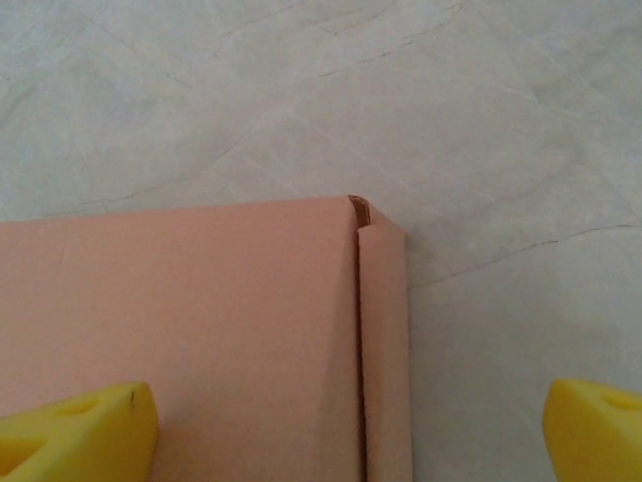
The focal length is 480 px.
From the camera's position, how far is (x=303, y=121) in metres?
0.164

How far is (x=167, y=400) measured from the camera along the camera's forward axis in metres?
0.105

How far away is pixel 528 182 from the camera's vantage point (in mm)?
139

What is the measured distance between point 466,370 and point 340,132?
85 mm

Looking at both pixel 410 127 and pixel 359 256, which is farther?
pixel 410 127

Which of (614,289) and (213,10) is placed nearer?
(614,289)

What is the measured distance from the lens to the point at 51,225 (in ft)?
0.479

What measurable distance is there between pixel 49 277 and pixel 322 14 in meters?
0.119

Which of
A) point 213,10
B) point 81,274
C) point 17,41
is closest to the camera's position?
point 81,274

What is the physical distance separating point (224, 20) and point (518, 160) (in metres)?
0.117

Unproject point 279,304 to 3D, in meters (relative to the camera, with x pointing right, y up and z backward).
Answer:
(-0.009, -0.014, -0.106)

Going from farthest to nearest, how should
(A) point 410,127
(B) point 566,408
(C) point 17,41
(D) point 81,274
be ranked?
1. (C) point 17,41
2. (A) point 410,127
3. (D) point 81,274
4. (B) point 566,408

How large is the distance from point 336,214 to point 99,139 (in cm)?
12.8

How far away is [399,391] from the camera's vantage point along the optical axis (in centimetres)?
13.0

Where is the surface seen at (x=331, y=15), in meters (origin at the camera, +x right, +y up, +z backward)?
(0.004, 0.077, -0.162)

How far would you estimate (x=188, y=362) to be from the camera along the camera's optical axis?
107 mm

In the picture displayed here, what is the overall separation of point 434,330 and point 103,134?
0.147 meters

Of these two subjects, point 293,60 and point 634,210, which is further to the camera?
point 293,60

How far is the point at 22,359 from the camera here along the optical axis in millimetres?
124

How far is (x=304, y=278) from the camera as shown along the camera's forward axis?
0.108 meters

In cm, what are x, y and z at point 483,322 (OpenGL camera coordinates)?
(4.8, -2.4, -14.2)

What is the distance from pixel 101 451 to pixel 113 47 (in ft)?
0.551

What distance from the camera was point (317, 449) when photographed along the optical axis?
92 millimetres
